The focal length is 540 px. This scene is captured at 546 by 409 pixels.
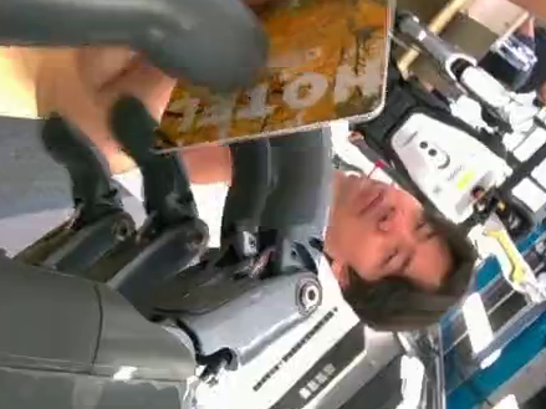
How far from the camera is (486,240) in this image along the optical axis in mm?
1655

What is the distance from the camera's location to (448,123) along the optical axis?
5.641ft

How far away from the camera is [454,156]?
5.556 feet

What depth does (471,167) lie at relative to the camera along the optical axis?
1686mm

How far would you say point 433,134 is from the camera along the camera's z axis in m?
1.708
